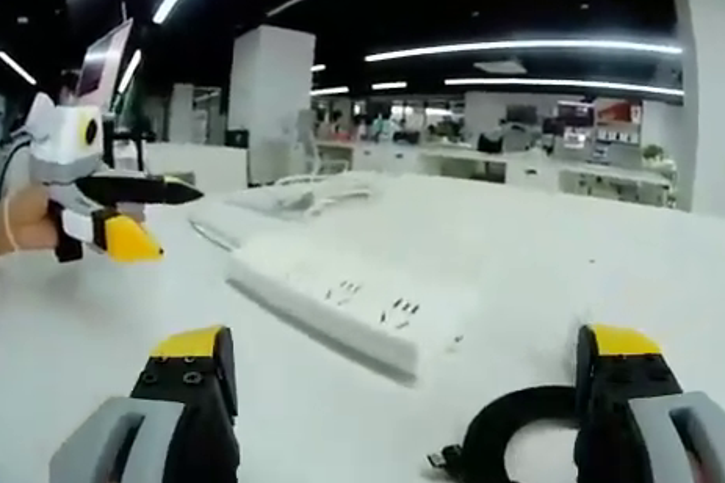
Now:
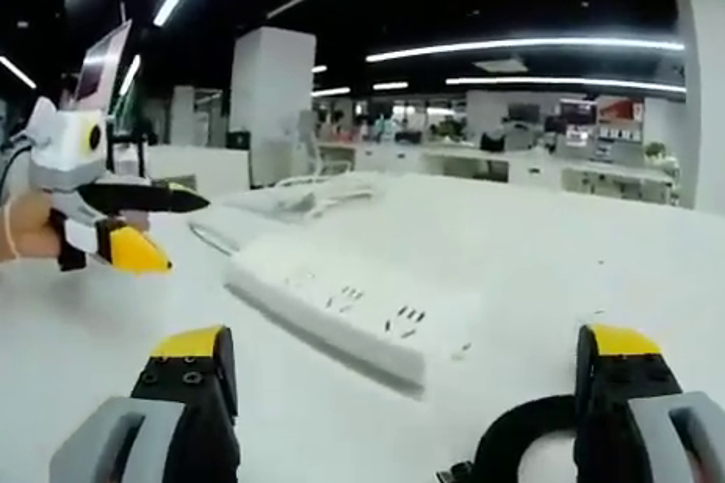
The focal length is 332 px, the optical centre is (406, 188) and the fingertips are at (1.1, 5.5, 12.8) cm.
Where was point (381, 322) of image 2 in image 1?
[377, 314]
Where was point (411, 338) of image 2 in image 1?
[405, 329]
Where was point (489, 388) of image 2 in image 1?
[482, 378]
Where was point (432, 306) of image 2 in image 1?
[427, 299]
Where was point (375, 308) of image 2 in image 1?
[371, 300]
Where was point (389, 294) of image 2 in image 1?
[385, 287]
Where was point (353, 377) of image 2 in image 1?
[349, 366]
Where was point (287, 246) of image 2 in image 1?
[286, 243]
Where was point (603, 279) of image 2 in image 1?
[598, 279]
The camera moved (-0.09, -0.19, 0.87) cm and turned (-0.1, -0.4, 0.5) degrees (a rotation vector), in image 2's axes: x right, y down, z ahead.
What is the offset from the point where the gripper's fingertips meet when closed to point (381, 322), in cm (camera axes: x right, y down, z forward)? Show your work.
In image 1: (377, 314)
Lens distortion: small
Without the rotation = (377, 314) rotated by (0.1, 0.4, -0.5) degrees = (380, 314)
Parallax in y = 314 − 322 = -8 px, too small to triangulate
Estimated depth ≈ 18.3 cm
Right of the camera ≈ -1.5 cm
Down from the camera ≈ 7.8 cm
From the fingertips = (right, down, depth) − fingertips = (-1.5, 7.8, 18.3) − (1.1, 5.5, 12.8) = (-2.6, 2.3, 5.5) cm
Between the fingers? no
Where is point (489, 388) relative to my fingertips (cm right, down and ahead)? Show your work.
In image 1: (482, 378)
Lens distortion: too large to triangulate
Estimated depth ≈ 15.5 cm
Right of the camera ≈ 4.6 cm
Down from the camera ≈ 11.0 cm
From the fingertips = (right, down, depth) − fingertips = (4.6, 11.0, 15.5) − (1.1, 5.5, 12.8) = (3.5, 5.5, 2.7) cm
Between the fingers? no
